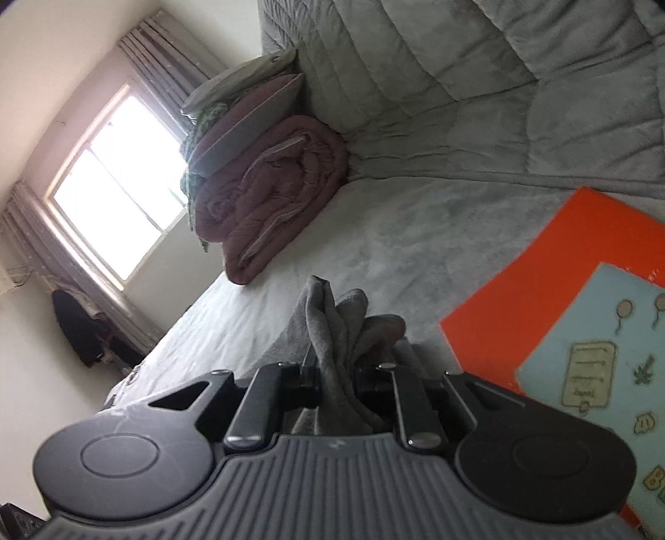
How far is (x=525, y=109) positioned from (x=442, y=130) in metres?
0.151

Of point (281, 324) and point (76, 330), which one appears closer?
point (281, 324)

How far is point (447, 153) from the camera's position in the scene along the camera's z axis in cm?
35.0

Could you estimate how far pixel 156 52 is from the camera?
171.8cm

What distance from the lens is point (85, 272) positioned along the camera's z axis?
2083 mm

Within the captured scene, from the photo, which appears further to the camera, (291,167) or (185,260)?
(185,260)

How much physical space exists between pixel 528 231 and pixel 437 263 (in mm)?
91

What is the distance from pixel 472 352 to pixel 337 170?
2.491 feet

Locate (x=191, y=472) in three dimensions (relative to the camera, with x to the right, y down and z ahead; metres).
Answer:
(-0.026, 0.036, 0.043)

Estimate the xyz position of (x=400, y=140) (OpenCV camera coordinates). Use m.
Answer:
(0.112, -0.232, 0.487)

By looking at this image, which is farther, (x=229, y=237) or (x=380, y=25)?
(x=229, y=237)

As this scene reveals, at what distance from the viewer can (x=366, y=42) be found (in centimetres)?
37.3

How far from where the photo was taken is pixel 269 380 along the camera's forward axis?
0.274ft

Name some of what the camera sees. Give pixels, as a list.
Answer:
- window (112, 199)

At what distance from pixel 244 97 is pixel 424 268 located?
77.5cm

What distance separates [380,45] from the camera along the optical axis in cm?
34.9

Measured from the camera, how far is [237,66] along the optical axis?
748 millimetres

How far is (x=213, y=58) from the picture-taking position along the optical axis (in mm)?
1917
